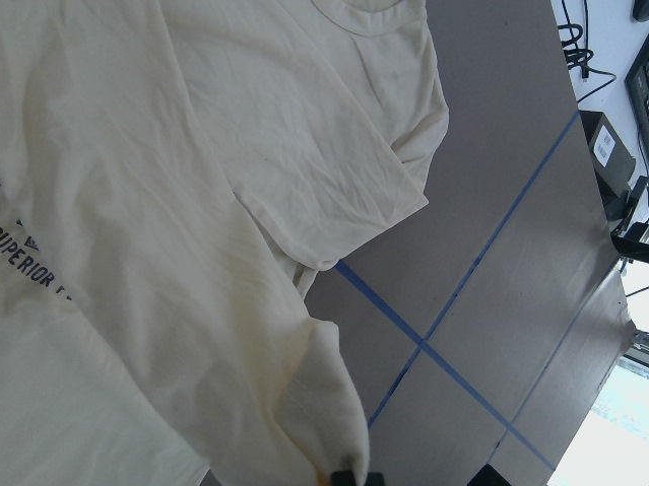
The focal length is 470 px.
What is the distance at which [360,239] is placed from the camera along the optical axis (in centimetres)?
43.8

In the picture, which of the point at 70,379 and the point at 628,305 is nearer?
the point at 70,379

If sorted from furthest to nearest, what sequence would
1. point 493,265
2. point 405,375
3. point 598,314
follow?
point 598,314 > point 493,265 > point 405,375

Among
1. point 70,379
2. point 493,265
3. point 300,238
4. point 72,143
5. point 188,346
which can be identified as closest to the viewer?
point 188,346

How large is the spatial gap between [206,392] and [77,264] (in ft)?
0.304

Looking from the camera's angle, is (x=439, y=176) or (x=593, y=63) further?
(x=593, y=63)

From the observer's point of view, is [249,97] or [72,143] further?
[249,97]

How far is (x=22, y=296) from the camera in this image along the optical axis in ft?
0.956

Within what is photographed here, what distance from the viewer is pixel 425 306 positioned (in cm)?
57.8

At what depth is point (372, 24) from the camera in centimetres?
39.8

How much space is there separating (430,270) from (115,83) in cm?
39.6

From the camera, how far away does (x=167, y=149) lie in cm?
29.3

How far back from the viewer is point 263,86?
35.2 centimetres

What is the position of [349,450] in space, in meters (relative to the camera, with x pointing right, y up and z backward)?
(0.009, -0.072, -0.163)

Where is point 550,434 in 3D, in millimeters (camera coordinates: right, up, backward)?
(497, -421, -1031)

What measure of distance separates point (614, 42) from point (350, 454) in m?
1.006

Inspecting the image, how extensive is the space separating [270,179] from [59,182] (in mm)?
168

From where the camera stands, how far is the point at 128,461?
377 mm

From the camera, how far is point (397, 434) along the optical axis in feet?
2.054

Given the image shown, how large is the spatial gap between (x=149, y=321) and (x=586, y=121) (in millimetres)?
832

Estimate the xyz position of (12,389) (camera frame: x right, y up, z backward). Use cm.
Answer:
(-20.3, -9.5, -30.5)

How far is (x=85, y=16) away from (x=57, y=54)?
2.9 centimetres

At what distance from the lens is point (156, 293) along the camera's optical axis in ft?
0.693
